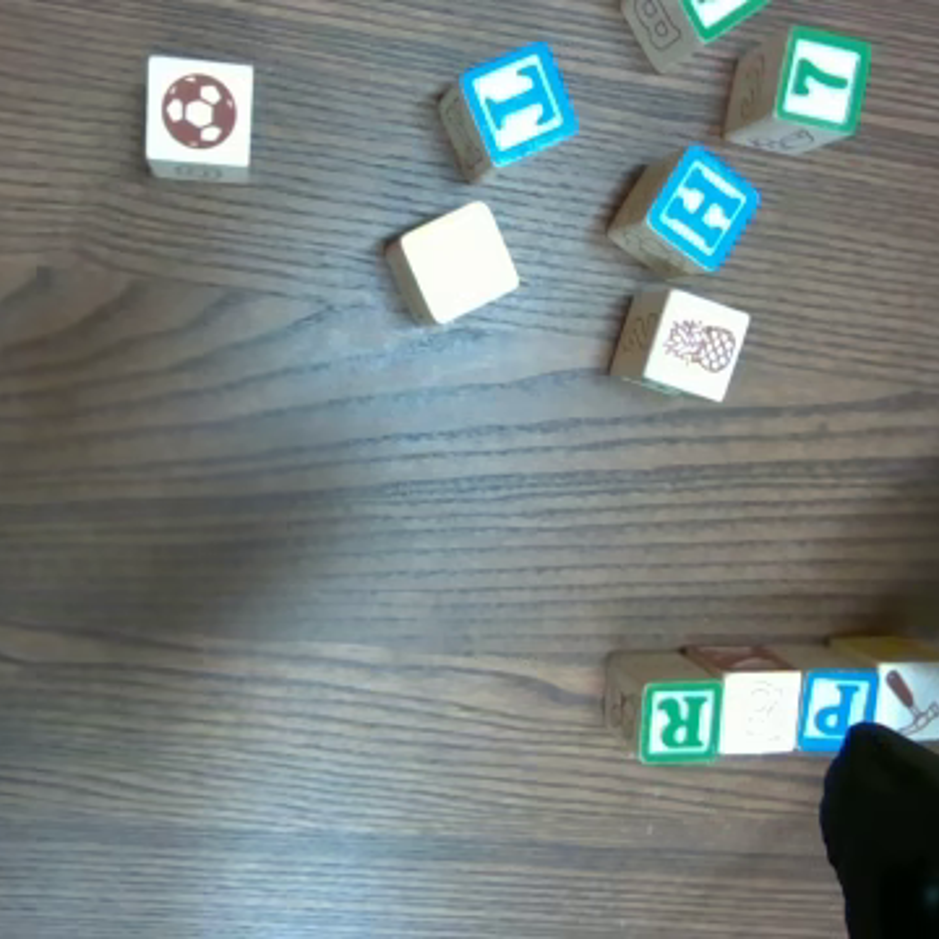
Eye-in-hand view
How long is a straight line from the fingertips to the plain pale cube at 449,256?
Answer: 7.8in
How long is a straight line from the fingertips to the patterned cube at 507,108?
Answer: 8.8in
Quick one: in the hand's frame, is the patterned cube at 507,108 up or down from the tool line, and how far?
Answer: up 2.3in
